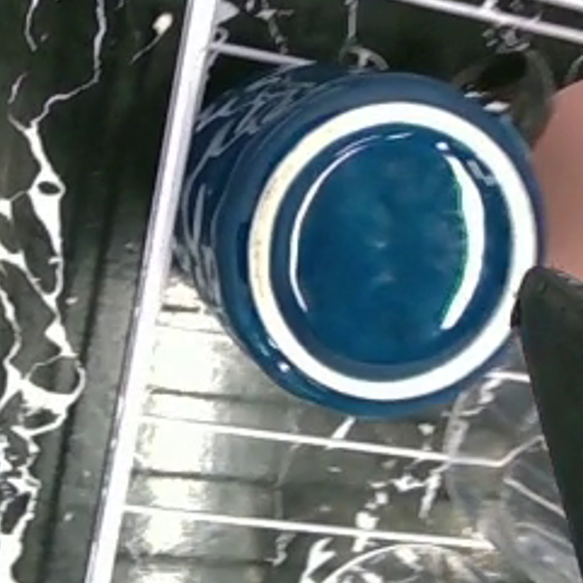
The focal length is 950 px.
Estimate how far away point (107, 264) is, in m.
0.311
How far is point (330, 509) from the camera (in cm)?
33.3
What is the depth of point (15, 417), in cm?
30.7
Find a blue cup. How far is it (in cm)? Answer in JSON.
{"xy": [381, 238], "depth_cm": 22.1}
